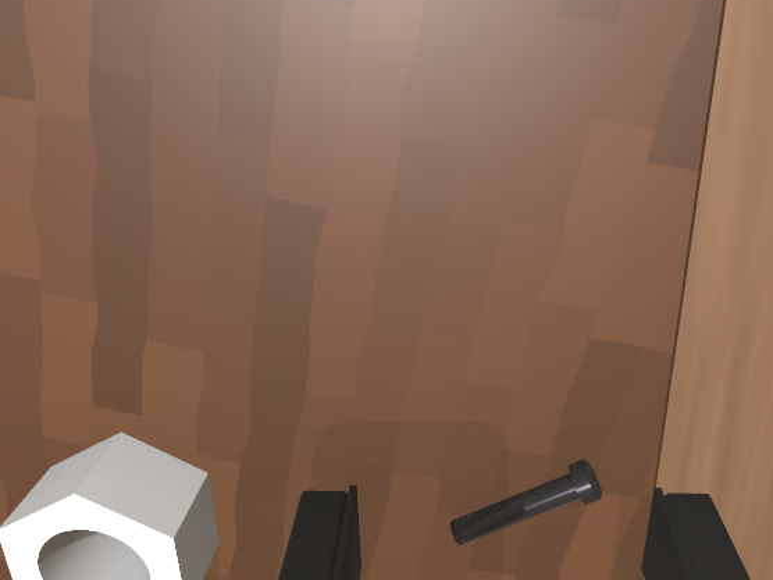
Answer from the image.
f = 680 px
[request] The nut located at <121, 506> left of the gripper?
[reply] yes
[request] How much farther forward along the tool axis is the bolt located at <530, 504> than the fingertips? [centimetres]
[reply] 1.0 cm
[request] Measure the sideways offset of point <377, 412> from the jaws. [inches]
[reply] 0.9 in left
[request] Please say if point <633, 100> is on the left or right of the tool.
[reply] right
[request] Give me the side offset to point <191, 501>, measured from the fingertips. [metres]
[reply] 0.058 m left
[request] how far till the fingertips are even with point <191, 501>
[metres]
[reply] 0.010 m
